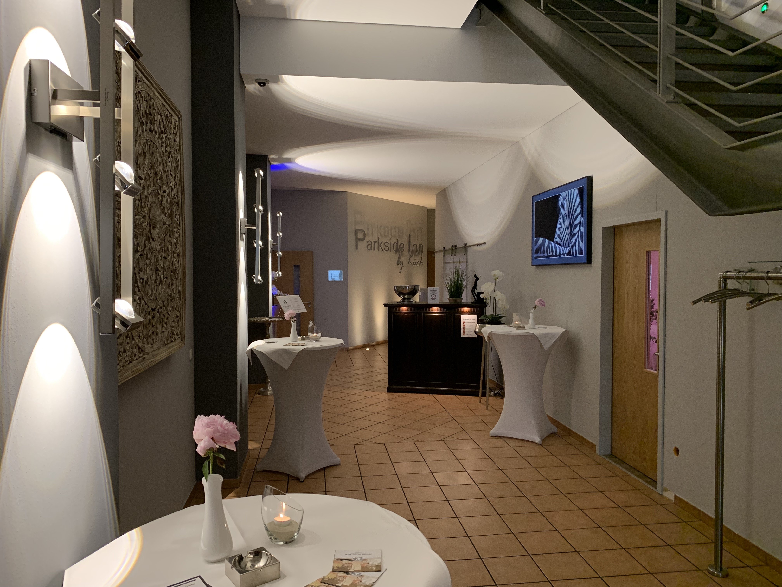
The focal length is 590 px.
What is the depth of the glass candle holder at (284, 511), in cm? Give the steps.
Edges: (278, 489), (278, 544)
Real size ≈ 12.3 cm
Size in pixels = 544 - 489 = 55 px
Distance = focal length · real size / size in pixels = 590 · 12.3 / 55 = 131.9 cm
